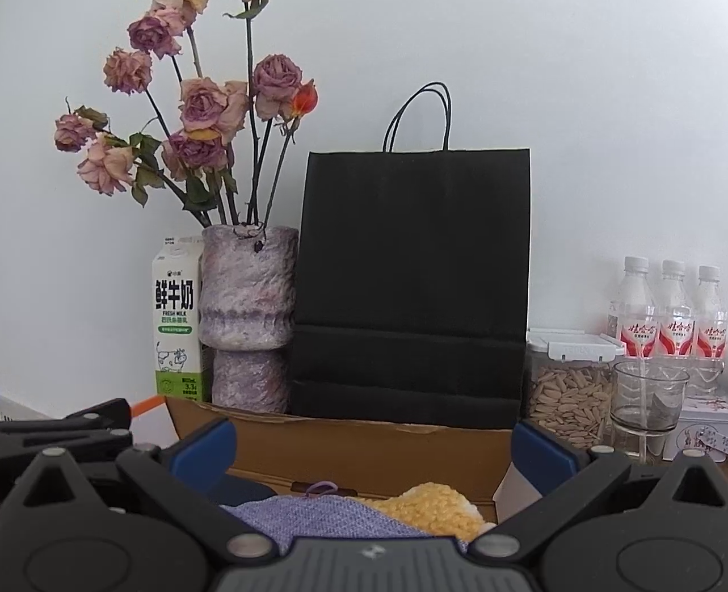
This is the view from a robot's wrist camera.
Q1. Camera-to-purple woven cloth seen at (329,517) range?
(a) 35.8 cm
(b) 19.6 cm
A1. b

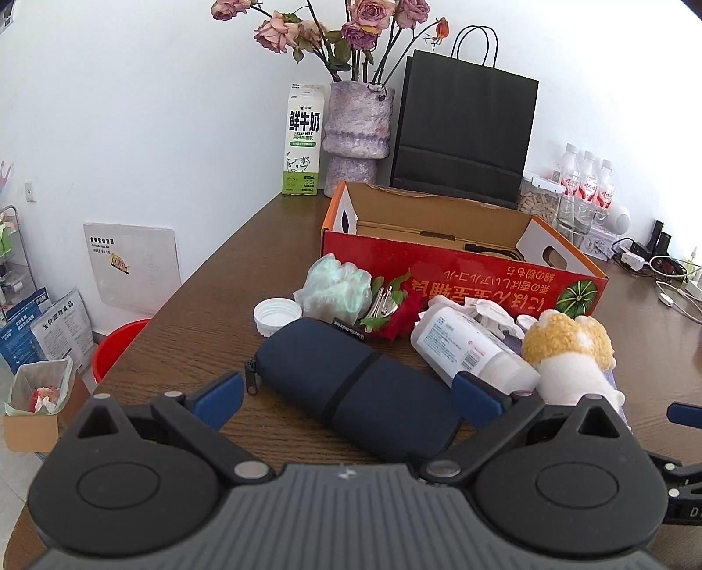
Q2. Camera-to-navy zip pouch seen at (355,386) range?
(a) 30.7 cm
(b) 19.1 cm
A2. b

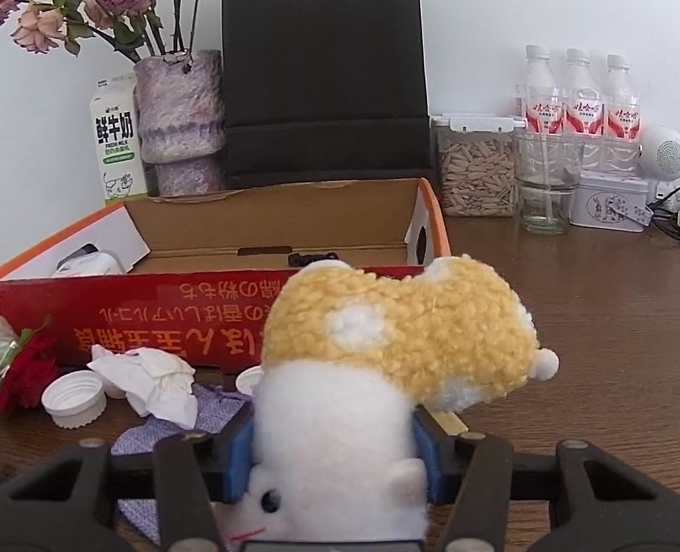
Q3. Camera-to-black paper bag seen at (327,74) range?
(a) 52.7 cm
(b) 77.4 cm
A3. a

